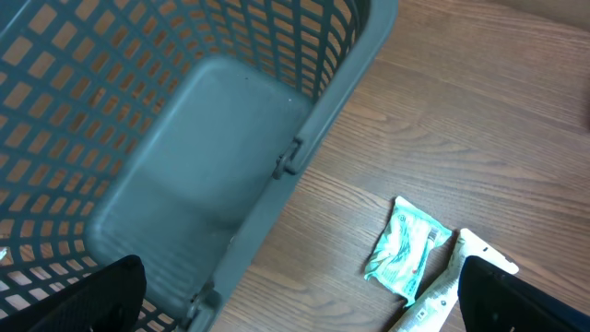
Is the separation between the basket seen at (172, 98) and the tool tip below 83 centimeters?
Yes.

Lateral offset direction of the teal packet relative to the TCP: left or right?
Right.

Find the left/right offset of the tube seen at (425, 316) relative to the tips of the gripper. A rough figure will do.
16 centimeters to the right.

camera image wise should i go up or down to be aiming at the tube seen at (425, 316)
Down.

Along the gripper's axis, how far is the tube seen at (425, 316) ahead of the jaws? A rough figure will do.
Around 18 centimeters.

How far must you still advance to be level with the teal packet? A rough figure will do.
Around 25 centimeters.

